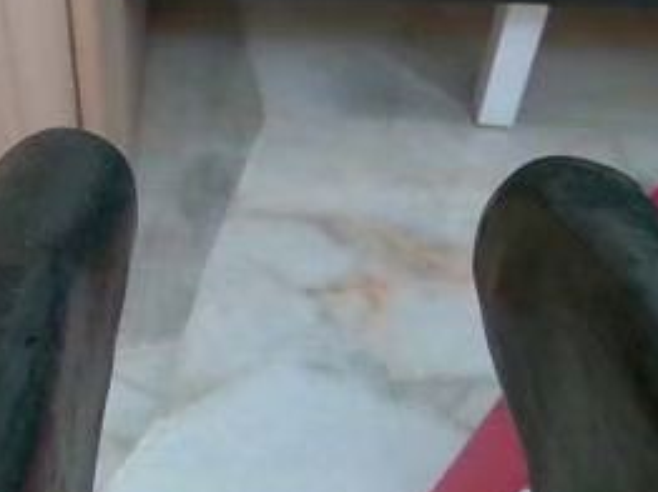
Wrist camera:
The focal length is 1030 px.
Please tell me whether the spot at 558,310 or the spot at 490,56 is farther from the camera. the spot at 490,56
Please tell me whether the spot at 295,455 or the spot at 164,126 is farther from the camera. the spot at 164,126
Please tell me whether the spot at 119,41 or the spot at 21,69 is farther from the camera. the spot at 119,41
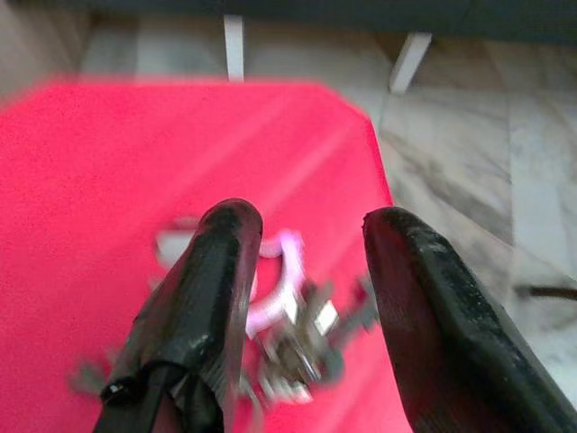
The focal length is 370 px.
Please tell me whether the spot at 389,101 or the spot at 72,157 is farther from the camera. the spot at 389,101
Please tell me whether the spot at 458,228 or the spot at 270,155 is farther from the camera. the spot at 458,228
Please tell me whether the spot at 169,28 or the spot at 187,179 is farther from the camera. the spot at 169,28
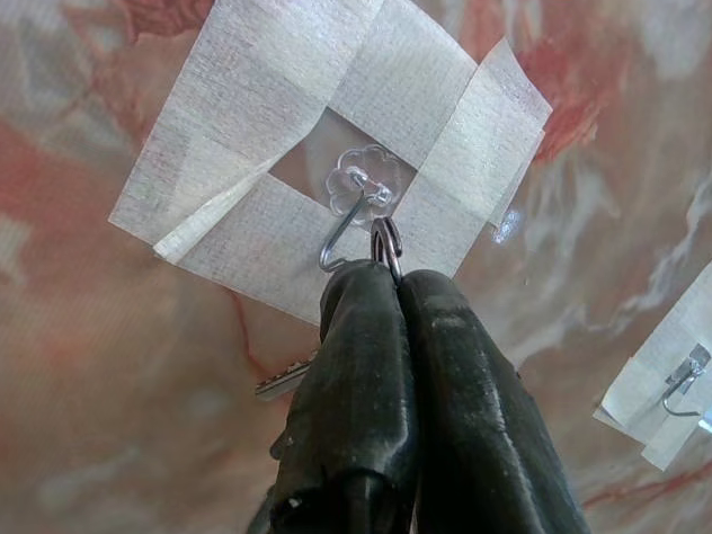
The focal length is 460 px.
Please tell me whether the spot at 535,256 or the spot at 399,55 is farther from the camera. the spot at 535,256
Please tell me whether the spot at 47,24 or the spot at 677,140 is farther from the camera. the spot at 677,140
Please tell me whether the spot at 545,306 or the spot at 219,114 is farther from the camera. the spot at 545,306
